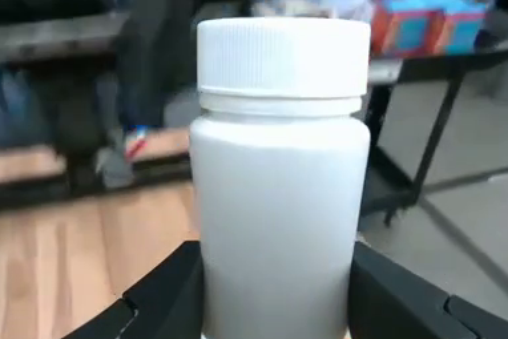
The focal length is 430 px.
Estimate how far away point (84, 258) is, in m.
0.653
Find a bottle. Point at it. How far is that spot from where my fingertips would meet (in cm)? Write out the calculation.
Where the fingertips would meet: at (282, 265), depth ≈ 10.9 cm
Bottle: at (279, 142), depth ≈ 7.8 cm
Ahead = object depth − fingertip depth = 7.8 − 10.9 = -3.1 cm
Right of the fingertips ≈ -0.3 cm
Down from the fingertips ≈ -2.7 cm
Straight-line distance = √(ahead² + right² + down²) = √((-3.1)² + (-0.3)² + (-2.7)²) = 4.1 cm
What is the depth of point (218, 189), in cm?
8.6
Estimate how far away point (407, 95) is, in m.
3.050
